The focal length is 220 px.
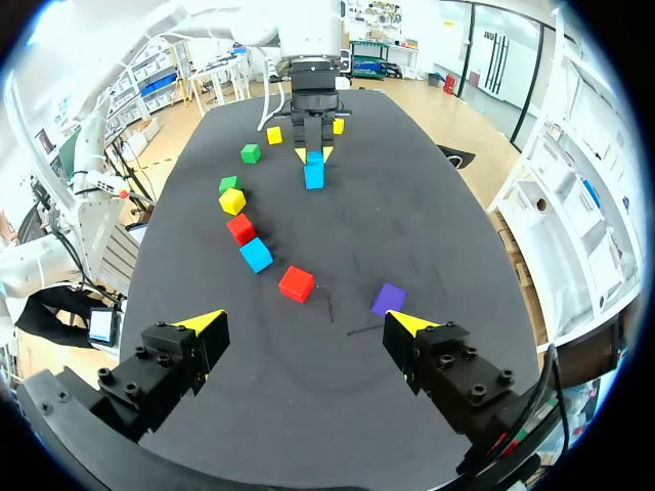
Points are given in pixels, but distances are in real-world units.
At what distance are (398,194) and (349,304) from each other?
8.55 inches

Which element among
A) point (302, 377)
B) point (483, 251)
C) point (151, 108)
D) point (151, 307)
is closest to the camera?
point (302, 377)

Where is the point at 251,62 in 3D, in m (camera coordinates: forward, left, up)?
(2.859, 1.135, 3.202)

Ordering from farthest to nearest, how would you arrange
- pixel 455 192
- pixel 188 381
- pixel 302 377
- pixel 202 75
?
pixel 202 75
pixel 455 192
pixel 302 377
pixel 188 381

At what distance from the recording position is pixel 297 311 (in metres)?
0.256

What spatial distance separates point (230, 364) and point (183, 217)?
0.275m

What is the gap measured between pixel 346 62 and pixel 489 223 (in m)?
3.883

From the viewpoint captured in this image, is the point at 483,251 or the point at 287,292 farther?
the point at 483,251

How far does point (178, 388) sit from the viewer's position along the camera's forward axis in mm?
49

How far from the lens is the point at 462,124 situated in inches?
83.34

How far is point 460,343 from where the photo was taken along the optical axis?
0.061 metres

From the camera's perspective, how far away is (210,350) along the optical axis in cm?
8.0

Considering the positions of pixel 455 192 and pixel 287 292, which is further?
pixel 455 192

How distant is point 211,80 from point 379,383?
4451 mm

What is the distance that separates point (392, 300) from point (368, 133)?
1.373 feet

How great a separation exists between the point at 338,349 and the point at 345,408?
0.076 meters

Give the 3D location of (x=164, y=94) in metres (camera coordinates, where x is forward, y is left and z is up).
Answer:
(2.909, 3.082, 2.970)

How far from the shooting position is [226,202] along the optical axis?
12.78 inches

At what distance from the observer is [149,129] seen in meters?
2.212

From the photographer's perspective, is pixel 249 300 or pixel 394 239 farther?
pixel 394 239

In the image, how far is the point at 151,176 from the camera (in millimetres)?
1747

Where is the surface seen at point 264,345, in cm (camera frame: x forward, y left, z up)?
(23.3, 5.9, -12.9)

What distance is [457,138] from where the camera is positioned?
1876 mm
